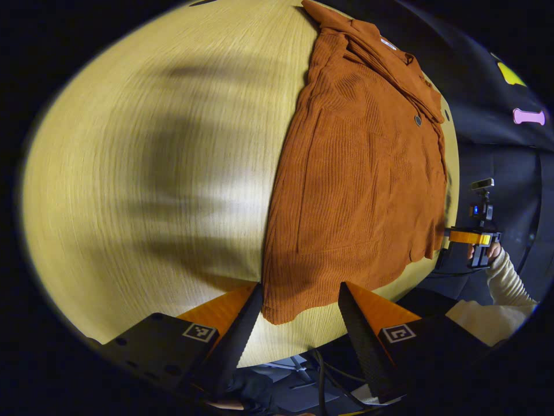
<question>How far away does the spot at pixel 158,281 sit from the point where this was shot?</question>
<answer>Roughly 110 millimeters.</answer>
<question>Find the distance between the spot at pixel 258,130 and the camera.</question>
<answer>Roughly 124 millimeters.</answer>
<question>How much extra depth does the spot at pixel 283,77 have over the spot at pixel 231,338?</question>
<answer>Roughly 57 millimeters.</answer>
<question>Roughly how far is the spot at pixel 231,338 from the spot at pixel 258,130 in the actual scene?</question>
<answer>Roughly 145 millimeters.</answer>
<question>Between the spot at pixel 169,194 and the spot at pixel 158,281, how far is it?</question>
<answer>Roughly 75 millimeters.</answer>
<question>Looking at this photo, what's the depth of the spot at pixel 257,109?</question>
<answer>Roughly 120 millimeters.</answer>
